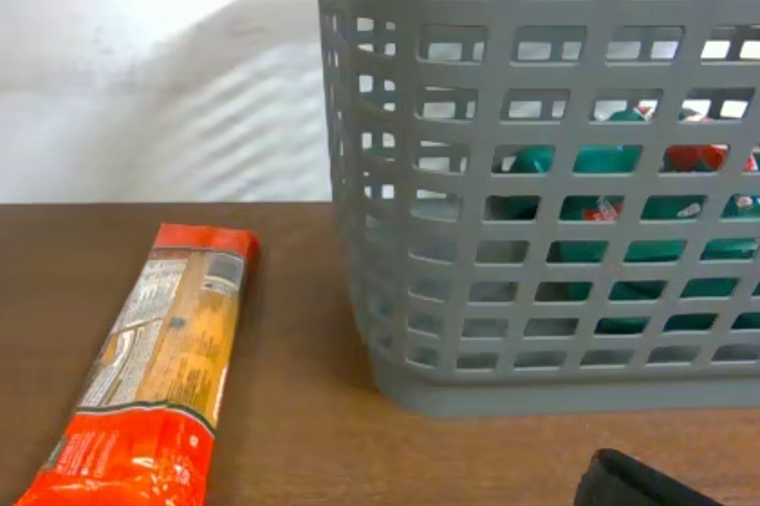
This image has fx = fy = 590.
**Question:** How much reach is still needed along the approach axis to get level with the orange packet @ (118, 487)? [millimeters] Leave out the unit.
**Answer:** 125

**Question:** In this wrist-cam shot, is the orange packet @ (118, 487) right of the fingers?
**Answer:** no

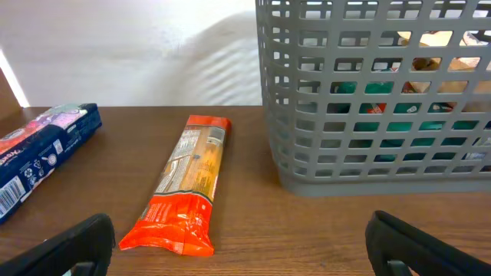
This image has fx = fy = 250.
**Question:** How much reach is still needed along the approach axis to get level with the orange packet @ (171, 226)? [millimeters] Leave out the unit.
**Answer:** 124

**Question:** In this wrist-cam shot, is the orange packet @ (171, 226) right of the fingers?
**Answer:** no

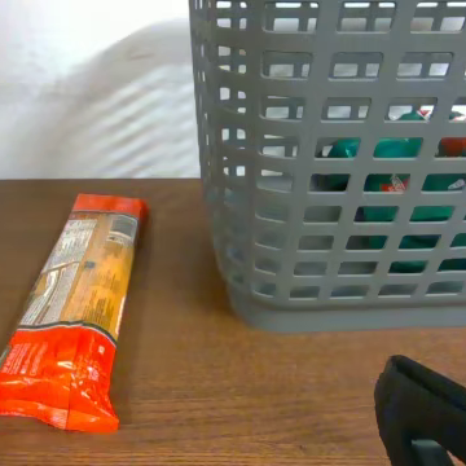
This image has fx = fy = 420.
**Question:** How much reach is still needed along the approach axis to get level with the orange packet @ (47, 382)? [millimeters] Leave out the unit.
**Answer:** 125

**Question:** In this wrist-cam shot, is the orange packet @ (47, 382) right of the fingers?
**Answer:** no

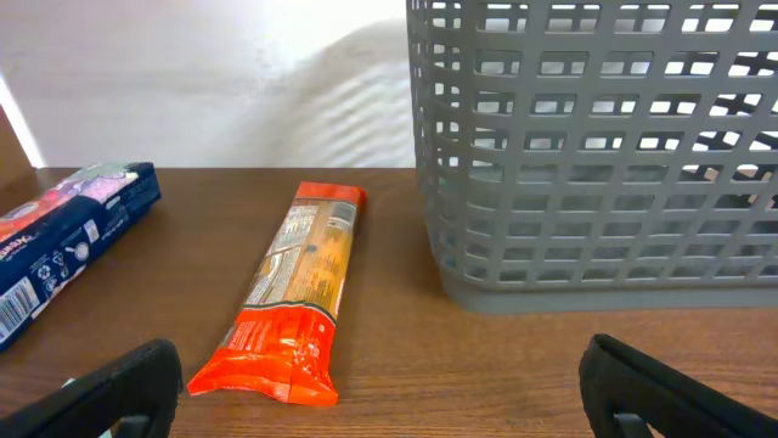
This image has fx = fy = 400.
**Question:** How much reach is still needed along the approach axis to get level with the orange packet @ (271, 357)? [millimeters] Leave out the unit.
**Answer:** 125

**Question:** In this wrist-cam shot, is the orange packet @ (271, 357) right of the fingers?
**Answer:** no

